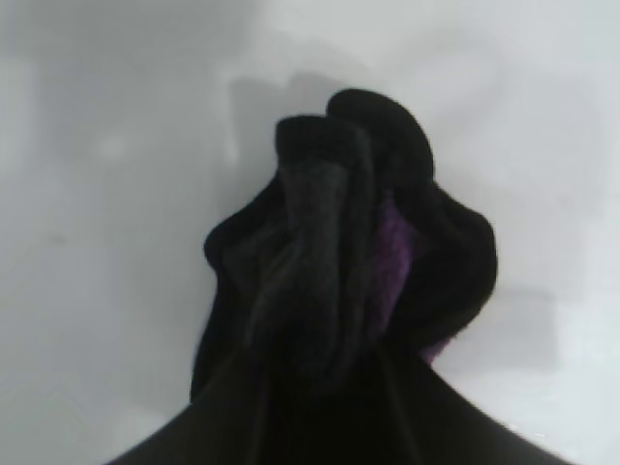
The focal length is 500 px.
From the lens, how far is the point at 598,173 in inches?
5.25

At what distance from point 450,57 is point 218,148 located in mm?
67

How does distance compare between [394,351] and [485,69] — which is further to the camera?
[485,69]

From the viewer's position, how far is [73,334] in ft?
0.471

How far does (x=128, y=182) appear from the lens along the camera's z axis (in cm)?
13.9

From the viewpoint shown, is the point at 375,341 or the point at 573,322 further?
the point at 573,322

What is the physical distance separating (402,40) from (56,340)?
0.129 m

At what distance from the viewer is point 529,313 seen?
0.134 meters

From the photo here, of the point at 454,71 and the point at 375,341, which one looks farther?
the point at 454,71

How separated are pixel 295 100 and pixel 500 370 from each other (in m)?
0.092

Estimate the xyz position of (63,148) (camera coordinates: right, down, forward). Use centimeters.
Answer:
(-7.0, -2.0, 14.0)

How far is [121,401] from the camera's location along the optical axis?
0.144m

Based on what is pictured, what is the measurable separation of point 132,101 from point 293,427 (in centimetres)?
9.7

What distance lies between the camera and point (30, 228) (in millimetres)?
141

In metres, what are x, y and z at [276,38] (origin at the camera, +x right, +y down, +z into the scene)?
(-0.010, -0.050, 0.136)

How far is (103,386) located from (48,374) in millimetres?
16

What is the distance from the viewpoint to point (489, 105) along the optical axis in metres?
0.133

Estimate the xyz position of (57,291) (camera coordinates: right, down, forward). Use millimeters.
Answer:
(-73, 20, 142)

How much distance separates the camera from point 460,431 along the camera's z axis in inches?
2.76

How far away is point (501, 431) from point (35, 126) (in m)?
0.138

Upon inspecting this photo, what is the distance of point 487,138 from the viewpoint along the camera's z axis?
0.133 meters
